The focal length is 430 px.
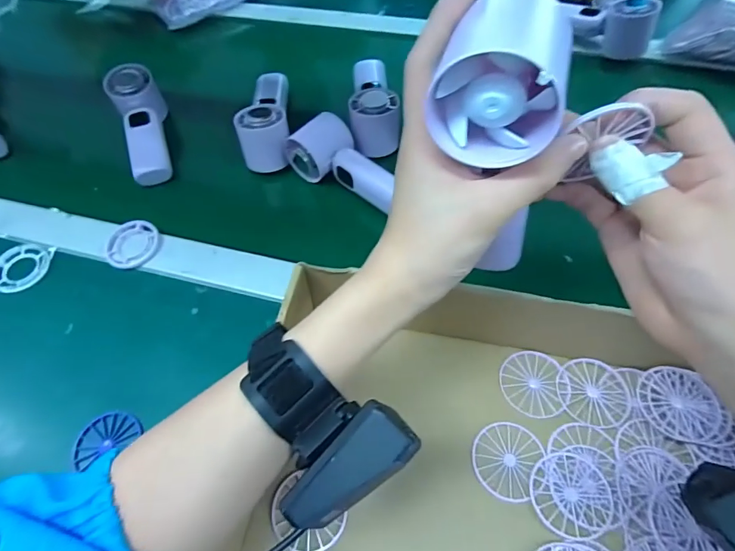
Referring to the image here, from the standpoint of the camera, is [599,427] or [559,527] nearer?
[559,527]

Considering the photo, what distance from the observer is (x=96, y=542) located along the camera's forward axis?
0.592ft

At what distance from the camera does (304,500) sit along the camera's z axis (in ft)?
0.688

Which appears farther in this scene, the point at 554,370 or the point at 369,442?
the point at 554,370

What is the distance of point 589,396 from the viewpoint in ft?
1.078

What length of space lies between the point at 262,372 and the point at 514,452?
20.0 centimetres

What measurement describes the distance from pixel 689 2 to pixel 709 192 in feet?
2.563

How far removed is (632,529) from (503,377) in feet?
0.383

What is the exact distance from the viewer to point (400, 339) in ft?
1.202

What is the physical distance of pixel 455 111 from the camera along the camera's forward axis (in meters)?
0.192

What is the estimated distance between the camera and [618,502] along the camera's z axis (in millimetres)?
290

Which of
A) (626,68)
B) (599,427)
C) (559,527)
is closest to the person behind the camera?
(559,527)

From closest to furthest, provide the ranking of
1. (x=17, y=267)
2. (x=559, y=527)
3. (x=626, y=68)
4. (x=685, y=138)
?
(x=685, y=138)
(x=559, y=527)
(x=17, y=267)
(x=626, y=68)

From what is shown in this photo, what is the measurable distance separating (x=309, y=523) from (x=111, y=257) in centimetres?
33.2

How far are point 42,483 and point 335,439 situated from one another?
143 millimetres

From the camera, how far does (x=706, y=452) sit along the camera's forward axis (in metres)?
0.304

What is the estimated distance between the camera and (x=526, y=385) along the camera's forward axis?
0.337m

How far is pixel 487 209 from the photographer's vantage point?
198mm

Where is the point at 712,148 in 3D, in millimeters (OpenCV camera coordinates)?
(159, -59, 203)

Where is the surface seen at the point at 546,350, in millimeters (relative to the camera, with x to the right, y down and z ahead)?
(145, 61, 358)

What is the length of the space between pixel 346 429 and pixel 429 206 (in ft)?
0.382

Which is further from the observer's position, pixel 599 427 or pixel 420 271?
pixel 599 427

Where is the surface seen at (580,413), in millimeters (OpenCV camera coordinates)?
(156, 101, 325)
